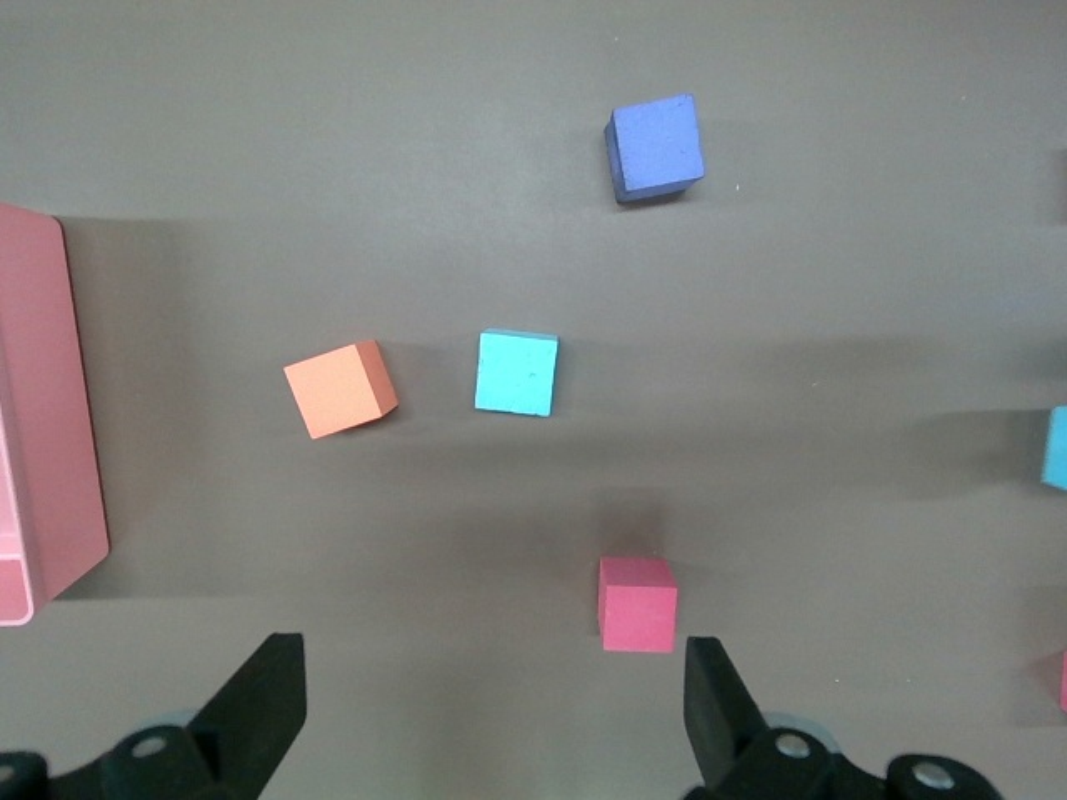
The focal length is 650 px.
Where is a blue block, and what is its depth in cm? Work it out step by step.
Location: (517, 362)
Opposite edges: (511, 413), (520, 331)
Size in pixels = √((520 - 511)² + (413 - 331)²) = 82 px
True size ≈ 6.3 cm
Depth = focal length · true size / size in pixels = 650 · 6.3 / 82 = 49.9 cm
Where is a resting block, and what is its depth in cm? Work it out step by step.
Location: (342, 387)
Opposite edges: (297, 404), (387, 374)
Size in pixels = √((387 - 297)² + (404 - 374)²) = 95 px
True size ≈ 7.5 cm
Depth = focal length · true size / size in pixels = 650 · 7.5 / 95 = 51.3 cm
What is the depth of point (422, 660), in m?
0.60
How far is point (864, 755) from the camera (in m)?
0.62
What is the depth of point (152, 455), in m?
0.57
